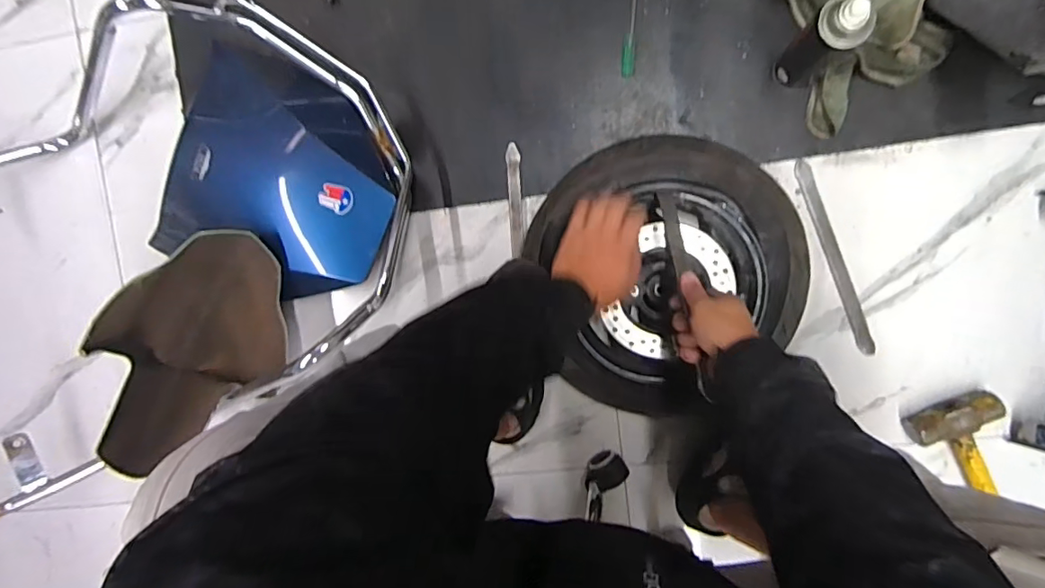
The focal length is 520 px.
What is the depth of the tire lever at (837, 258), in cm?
75.1
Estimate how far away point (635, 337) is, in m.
0.671
